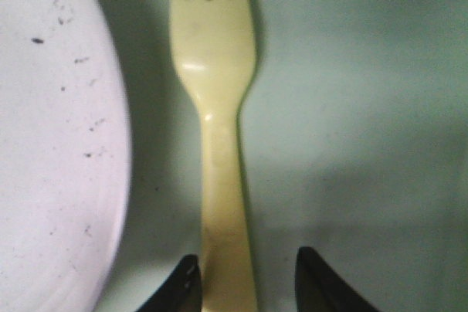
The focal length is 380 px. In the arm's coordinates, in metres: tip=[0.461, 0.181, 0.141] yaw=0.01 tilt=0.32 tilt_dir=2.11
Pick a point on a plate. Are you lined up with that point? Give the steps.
Plate: at (66, 140)
Spot straight below the gripper: (261, 264)
Error right in the image ≈ -0.067 m
Error up in the image ≈ 0.045 m
Image right, in the arm's axes = (cos(yaw), sin(yaw)) = (cos(0.01), sin(0.01)) = (1.000, 0.010)
Image up, in the arm's axes = (-sin(yaw), cos(yaw)) = (-0.010, 1.000)
Move = error right * image right + error up * image up = -0.067 * (1.000, 0.010) + 0.045 * (-0.010, 1.000) = (-0.067, 0.044) m
Target = tip + move = (0.461, 0.181) + (-0.067, 0.044) = (0.394, 0.225) m
Length of the move = sqrt((-0.067)^2 + 0.044^2) = 0.080 m
Lined up (within 0.02 m)? 0.080 >= 0.02, so no
